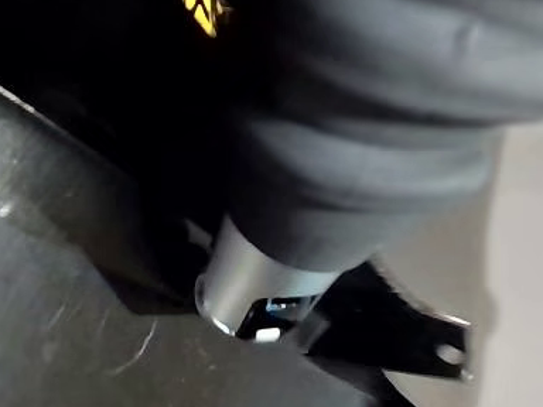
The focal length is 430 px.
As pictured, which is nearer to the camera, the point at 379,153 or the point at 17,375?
the point at 379,153

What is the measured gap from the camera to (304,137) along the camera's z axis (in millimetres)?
65

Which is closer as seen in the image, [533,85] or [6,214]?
[533,85]

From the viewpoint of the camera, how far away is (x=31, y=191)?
3.46 inches

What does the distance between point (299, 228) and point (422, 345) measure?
6.4 cm

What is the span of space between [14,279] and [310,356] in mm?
88

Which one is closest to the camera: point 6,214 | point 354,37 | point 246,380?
point 354,37

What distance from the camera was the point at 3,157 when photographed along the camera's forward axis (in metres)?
0.084

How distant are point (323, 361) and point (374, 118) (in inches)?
3.75

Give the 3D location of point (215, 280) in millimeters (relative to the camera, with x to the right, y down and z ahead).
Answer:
(-12, 16, 89)

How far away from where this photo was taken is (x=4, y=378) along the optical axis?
87mm

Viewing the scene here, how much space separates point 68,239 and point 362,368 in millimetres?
95

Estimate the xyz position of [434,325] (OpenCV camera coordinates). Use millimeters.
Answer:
(41, 31, 114)

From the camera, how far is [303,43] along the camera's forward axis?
6.2 cm

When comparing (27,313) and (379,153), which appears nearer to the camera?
(379,153)

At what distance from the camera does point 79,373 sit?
10.3cm

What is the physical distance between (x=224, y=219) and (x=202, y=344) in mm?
49

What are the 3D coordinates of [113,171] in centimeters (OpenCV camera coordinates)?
(-3.9, -0.8, 10.3)

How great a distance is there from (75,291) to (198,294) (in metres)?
0.030

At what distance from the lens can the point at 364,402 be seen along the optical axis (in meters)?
0.154

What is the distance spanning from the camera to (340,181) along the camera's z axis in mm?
65

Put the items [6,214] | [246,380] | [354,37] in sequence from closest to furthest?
1. [354,37]
2. [6,214]
3. [246,380]

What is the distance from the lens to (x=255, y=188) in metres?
0.071
